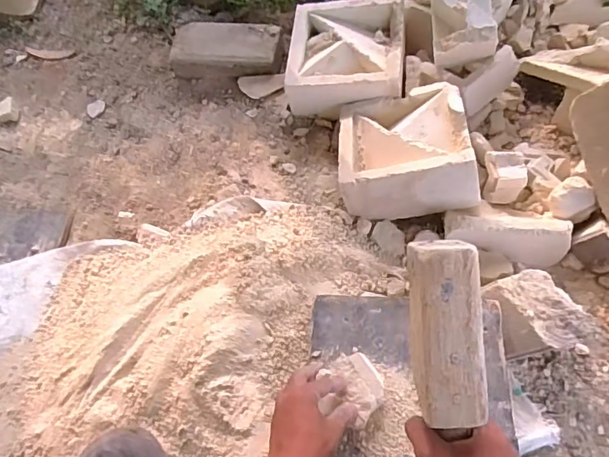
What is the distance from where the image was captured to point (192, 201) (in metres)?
0.837

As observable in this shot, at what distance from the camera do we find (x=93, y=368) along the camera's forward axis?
632 millimetres

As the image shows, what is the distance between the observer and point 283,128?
894mm

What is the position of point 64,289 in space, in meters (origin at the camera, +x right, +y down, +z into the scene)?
(-0.373, 0.094, 0.758)

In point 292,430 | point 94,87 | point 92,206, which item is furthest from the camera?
point 94,87

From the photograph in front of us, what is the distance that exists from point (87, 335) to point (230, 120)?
459 mm

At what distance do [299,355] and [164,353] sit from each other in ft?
0.571

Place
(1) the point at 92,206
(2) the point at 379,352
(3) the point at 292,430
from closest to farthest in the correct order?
(3) the point at 292,430
(2) the point at 379,352
(1) the point at 92,206

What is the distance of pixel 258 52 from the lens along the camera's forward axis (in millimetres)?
939

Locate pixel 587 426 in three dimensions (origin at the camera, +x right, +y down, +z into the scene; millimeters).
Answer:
(368, 257, 634)

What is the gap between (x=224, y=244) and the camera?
730 millimetres

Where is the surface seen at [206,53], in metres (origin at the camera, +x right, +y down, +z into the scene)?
(-0.187, -0.335, 0.935)

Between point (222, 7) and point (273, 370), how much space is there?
0.782m

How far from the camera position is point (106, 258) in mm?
775

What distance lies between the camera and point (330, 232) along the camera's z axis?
74.8 centimetres

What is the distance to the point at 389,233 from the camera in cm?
75.3

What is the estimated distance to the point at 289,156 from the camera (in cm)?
86.5

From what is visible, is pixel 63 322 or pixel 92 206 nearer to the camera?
pixel 63 322

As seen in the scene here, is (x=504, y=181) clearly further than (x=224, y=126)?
No

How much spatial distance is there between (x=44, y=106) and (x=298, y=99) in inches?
20.55

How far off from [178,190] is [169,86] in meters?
0.253

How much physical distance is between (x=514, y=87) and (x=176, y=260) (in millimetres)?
673

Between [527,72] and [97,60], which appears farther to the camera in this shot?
[97,60]
